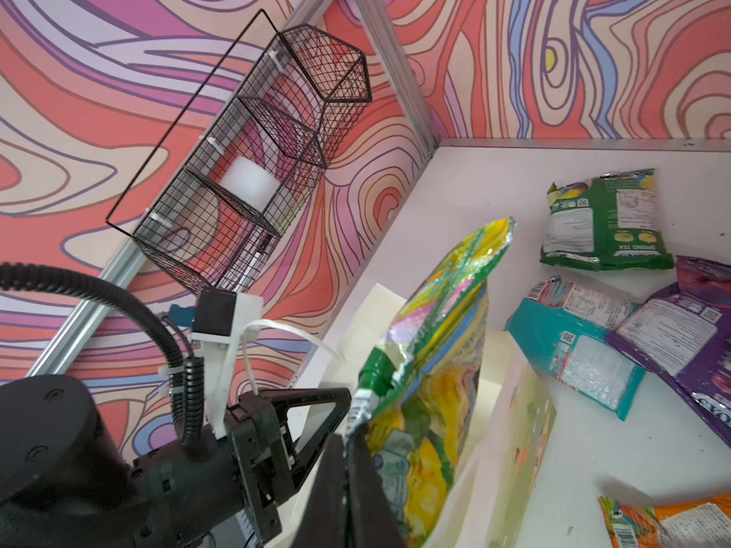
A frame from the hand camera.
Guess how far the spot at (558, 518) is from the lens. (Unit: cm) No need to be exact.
36 cm
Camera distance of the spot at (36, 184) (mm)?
345 mm
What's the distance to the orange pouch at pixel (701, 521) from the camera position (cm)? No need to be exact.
29 cm
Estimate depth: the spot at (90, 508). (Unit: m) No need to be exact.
0.13 m
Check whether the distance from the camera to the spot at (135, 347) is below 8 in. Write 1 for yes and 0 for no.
0
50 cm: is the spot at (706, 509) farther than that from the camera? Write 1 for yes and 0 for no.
0
